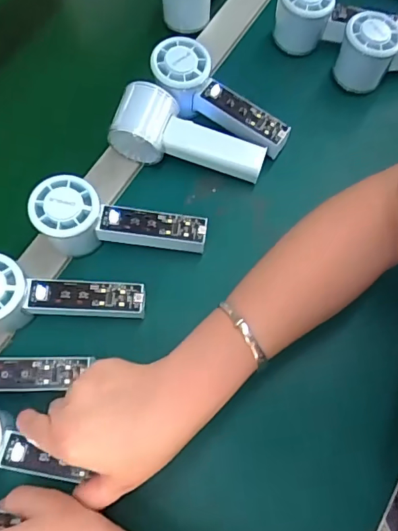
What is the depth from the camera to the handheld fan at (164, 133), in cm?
46.6
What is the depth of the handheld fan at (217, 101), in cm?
47.3
